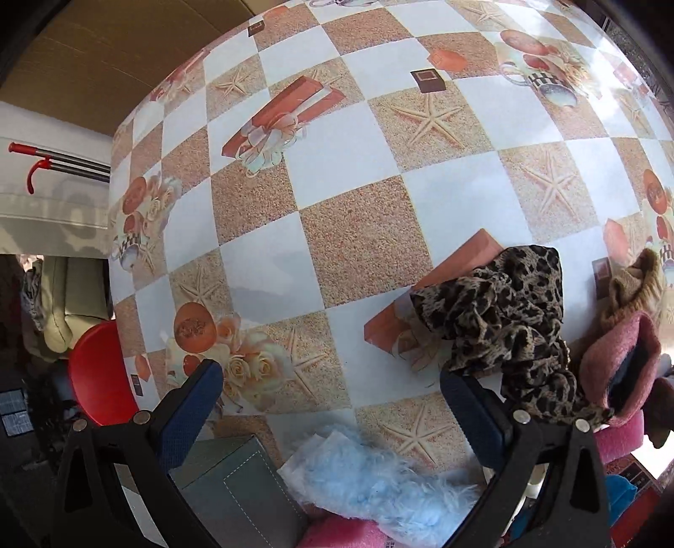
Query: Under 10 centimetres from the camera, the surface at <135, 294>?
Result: nope
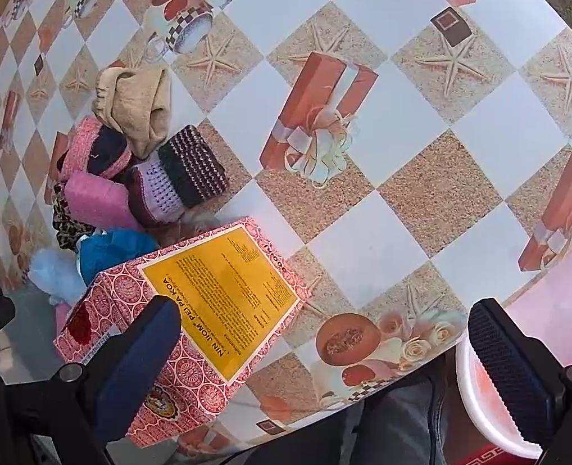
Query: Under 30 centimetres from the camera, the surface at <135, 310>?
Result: yep
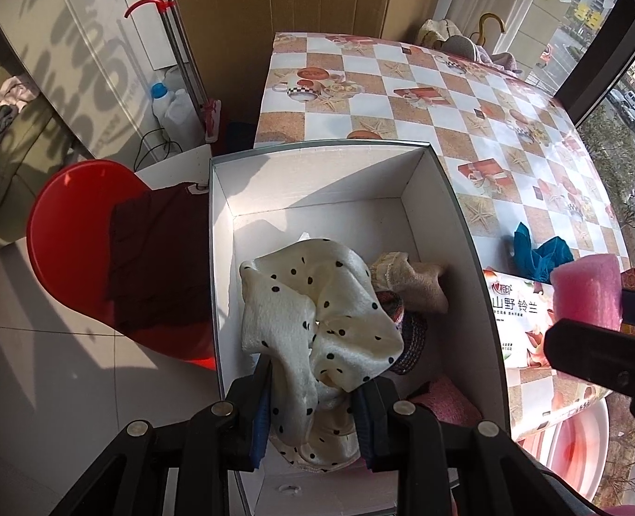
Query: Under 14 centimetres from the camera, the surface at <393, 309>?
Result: nope
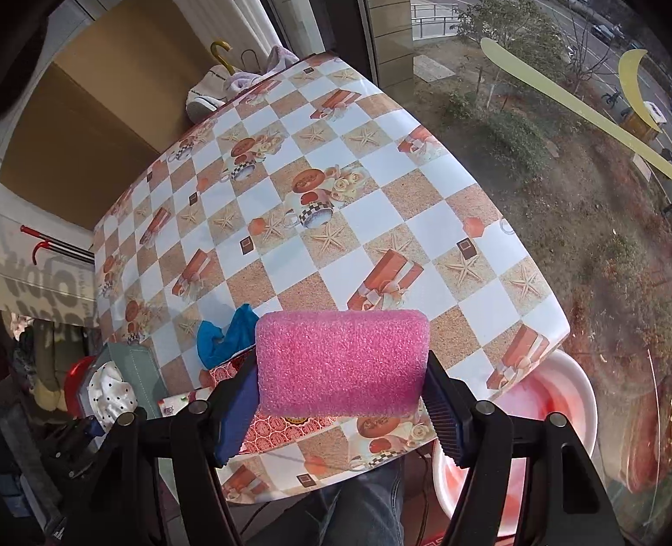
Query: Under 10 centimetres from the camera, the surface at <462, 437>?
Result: yep
